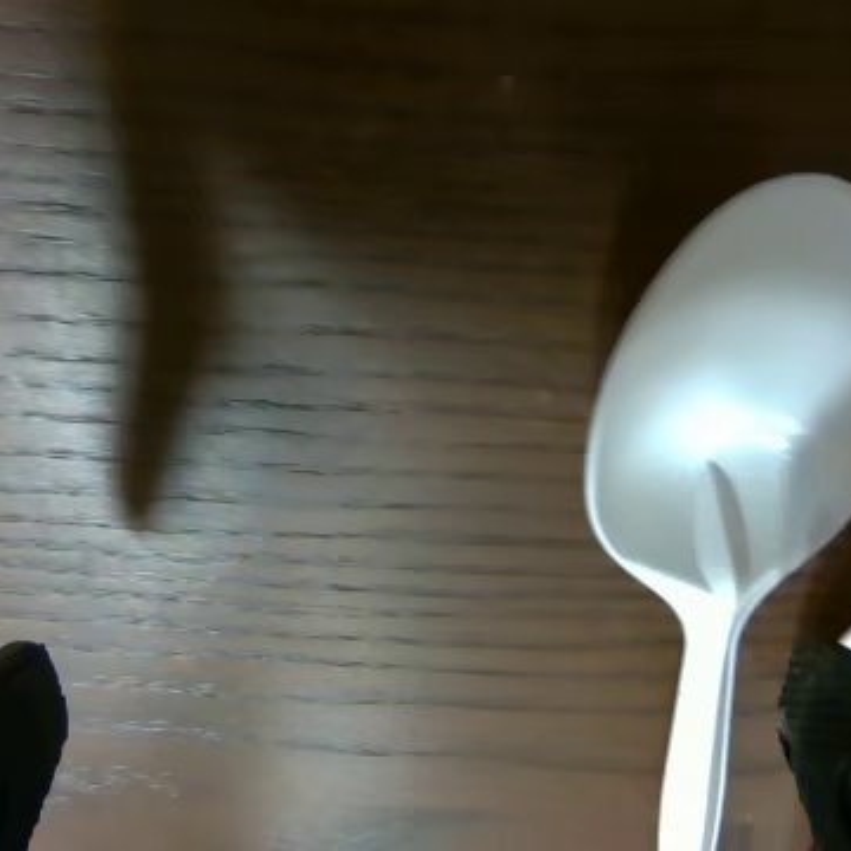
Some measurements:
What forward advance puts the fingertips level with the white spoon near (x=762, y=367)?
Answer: 1.2cm
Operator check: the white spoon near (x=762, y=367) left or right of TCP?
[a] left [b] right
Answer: [b]
